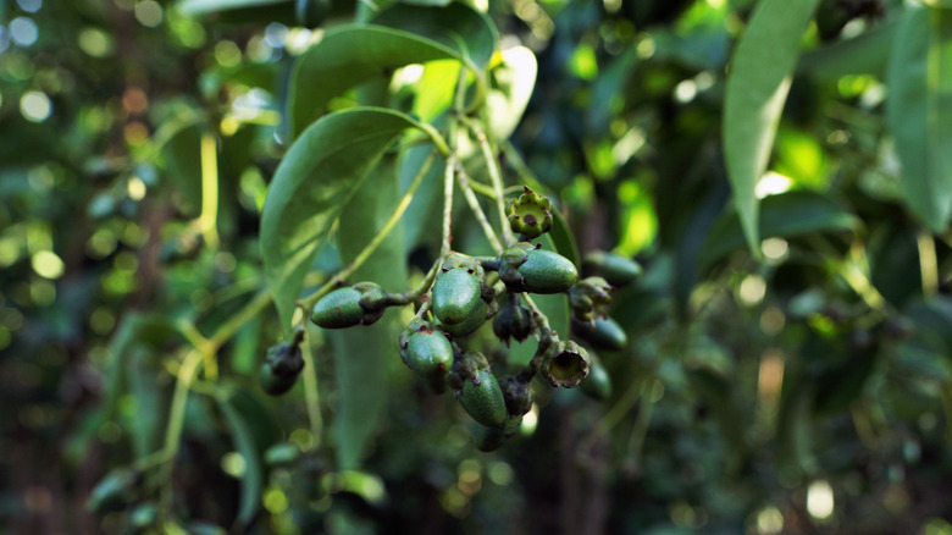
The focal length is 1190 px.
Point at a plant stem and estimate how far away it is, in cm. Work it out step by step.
Position in the image: (372, 242)
Edges: (305, 314), (435, 154)
Size in the image = sqrt((435 - 305)^2 + (314 - 154)^2) = 206 px
Physical size: about 3.9 cm
Distance from the camera = focal length * physical size / size in the image = 1190 * 3.9 / 206 = 22.5 cm
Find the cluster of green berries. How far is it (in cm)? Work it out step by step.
Position in the image: (477, 305)
Edges: (265, 364), (635, 276)
Size in the image = sqrt((635 - 265)^2 + (364 - 276)^2) = 380 px
Physical size: about 6.4 cm
Distance from the camera = focal length * physical size / size in the image = 1190 * 6.4 / 380 = 20.0 cm
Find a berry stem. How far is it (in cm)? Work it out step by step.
Position in the image: (492, 176)
Edges: (469, 117), (512, 243)
Size in the image = sqrt((512 - 469)^2 + (243 - 117)^2) = 133 px
Physical size: about 2.4 cm
Distance from the camera = focal length * physical size / size in the image = 1190 * 2.4 / 133 = 21.5 cm
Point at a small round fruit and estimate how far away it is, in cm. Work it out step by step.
Position in the image: (429, 356)
Edges: (415, 331), (444, 389)
Size in the image = sqrt((444 - 415)^2 + (389 - 331)^2) = 65 px
Physical size: about 1.0 cm
Distance from the camera = focal length * physical size / size in the image = 1190 * 1.0 / 65 = 18.3 cm
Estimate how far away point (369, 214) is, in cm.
24.4
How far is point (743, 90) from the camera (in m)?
0.264
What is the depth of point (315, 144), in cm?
22.3
